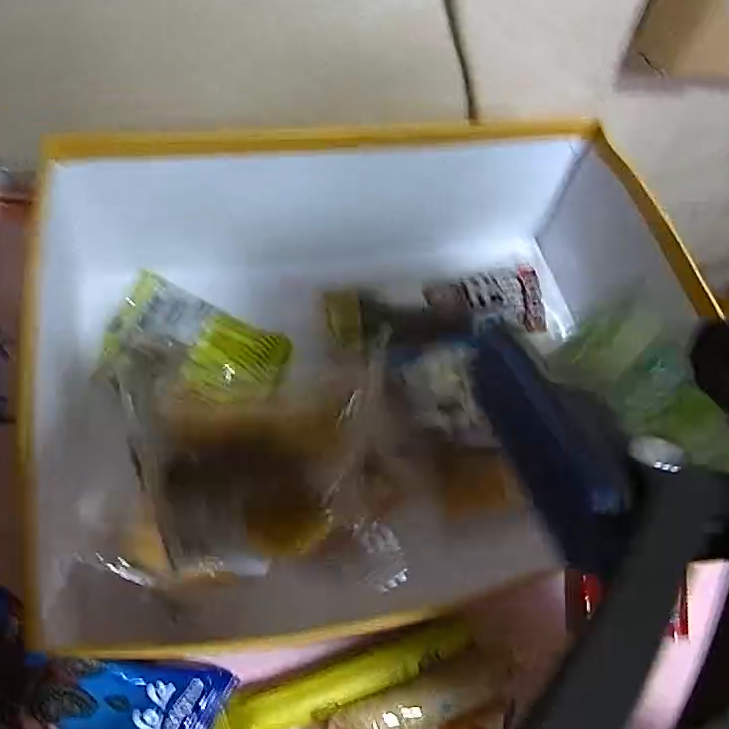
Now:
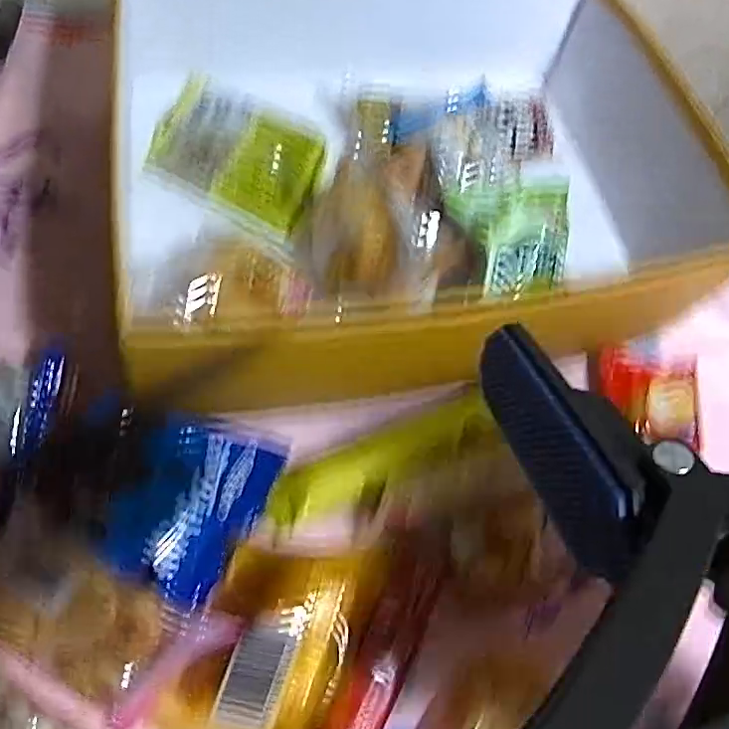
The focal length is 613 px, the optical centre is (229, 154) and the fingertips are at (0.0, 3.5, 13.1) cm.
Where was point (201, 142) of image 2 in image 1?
[153, 346]
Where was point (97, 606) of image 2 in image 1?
out of view
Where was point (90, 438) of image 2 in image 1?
[31, 675]
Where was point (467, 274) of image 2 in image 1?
[437, 509]
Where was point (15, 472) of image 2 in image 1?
out of view
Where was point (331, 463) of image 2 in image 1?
[280, 694]
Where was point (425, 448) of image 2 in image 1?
[378, 678]
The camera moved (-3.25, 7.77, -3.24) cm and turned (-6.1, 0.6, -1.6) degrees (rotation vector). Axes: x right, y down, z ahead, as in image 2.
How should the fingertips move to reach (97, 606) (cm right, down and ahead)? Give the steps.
Same point in image 1: out of view, so can't triangulate
Depth ≈ 18.4 cm
Right of the camera ≈ -5.0 cm
Down from the camera ≈ 17.3 cm
Offset = (right, down, depth) - fingertips = (-5.0, 17.3, 18.4) - (0.0, 3.5, 13.1) = (-5.0, 13.8, 5.3) cm
Between the fingers? no
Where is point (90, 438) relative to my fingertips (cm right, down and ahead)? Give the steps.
Same point in image 1: (31, 675)
Lens distortion: too large to triangulate
Depth ≈ 23.2 cm
Right of the camera ≈ -5.8 cm
Down from the camera ≈ 11.8 cm
Offset = (right, down, depth) - fingertips = (-5.8, 11.8, 23.2) - (0.0, 3.5, 13.1) = (-5.8, 8.3, 10.1) cm
Between the fingers? no
